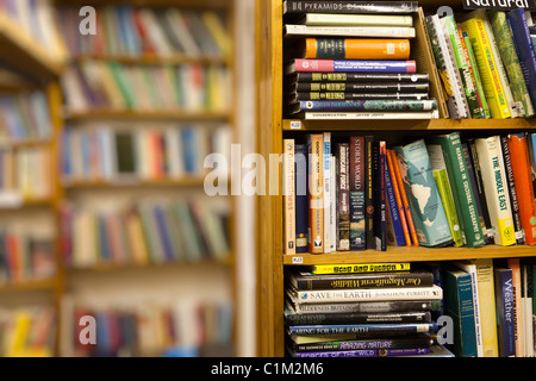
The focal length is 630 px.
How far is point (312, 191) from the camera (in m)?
1.282
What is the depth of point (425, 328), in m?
1.268
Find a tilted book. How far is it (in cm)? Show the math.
Pixel: (460, 187)
Opposite edges: (446, 135), (477, 247)
Apparent span = sqrt((477 - 446)^2 + (247 - 135)^2) = 116 px
Actual span ≈ 24.1 cm
Depth = focal length * actual span / apparent span = 630 * 24.1 / 116 = 130.9 cm
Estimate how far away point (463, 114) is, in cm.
129.4
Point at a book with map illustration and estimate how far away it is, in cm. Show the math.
Pixel: (423, 194)
Opposite edges: (409, 144), (437, 245)
Apparent span = sqrt((437 - 409)^2 + (245 - 144)^2) = 105 px
Actual span ≈ 21.9 cm
Depth = focal length * actual span / apparent span = 630 * 21.9 / 105 = 131.4 cm
